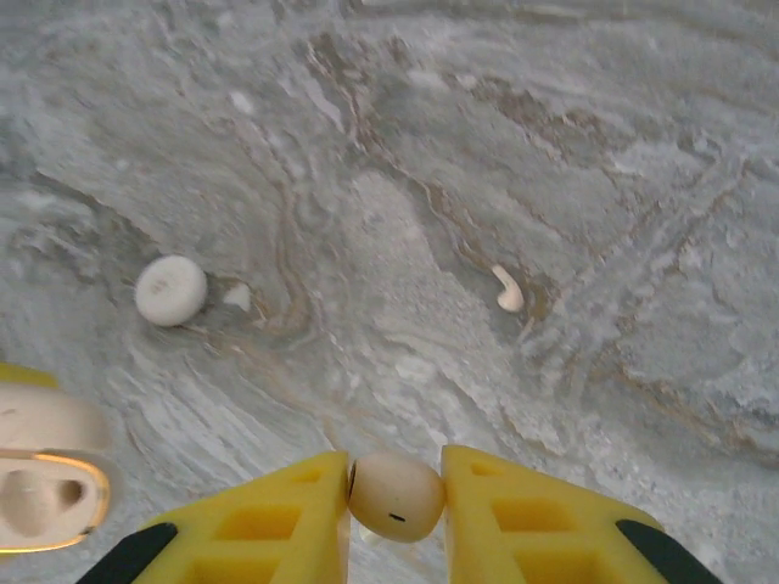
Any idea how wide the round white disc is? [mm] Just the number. 50
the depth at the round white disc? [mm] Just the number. 316
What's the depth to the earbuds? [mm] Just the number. 86
